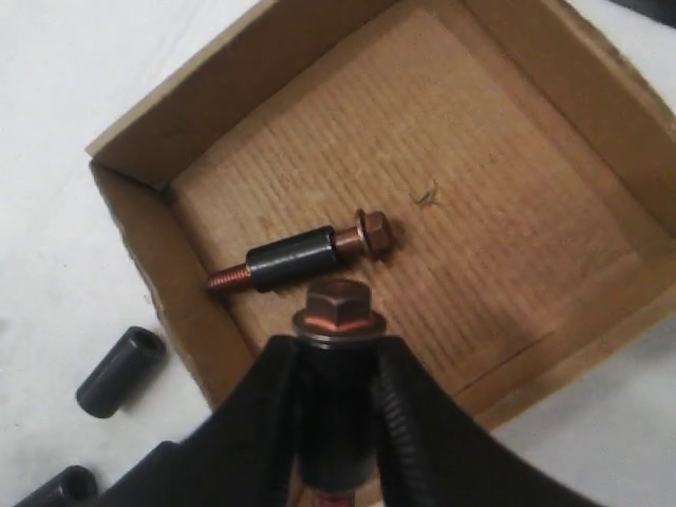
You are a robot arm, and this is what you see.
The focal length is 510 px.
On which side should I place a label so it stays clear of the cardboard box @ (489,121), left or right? left
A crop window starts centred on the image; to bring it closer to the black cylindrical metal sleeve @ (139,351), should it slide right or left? left
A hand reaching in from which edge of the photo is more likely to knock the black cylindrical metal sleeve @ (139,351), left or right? left
